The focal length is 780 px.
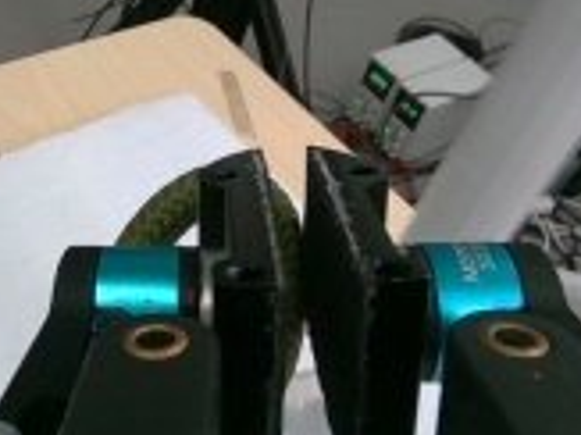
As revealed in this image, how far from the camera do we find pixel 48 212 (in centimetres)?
39.2

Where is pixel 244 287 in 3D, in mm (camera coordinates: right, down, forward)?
(-5, 7, 81)

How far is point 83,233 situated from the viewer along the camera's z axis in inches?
15.33

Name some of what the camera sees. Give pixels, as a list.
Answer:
- dark green cord [162, 219]

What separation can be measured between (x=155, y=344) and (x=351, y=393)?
2.7cm

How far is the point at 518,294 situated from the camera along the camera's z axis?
0.280ft

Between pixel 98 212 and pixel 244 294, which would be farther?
pixel 98 212

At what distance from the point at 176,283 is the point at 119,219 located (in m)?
0.326

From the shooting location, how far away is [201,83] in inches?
20.85

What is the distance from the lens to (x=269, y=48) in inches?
54.02

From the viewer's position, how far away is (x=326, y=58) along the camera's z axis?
1747mm

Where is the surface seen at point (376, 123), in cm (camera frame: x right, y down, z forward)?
(16.0, -18.3, 151.5)

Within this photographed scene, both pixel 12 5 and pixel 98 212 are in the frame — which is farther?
pixel 12 5

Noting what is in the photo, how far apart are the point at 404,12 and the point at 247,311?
1.986 m

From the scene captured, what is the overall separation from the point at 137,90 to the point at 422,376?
448 mm

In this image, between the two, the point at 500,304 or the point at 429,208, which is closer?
the point at 500,304

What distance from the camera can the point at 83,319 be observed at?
0.269 feet

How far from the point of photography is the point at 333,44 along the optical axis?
1.790 meters
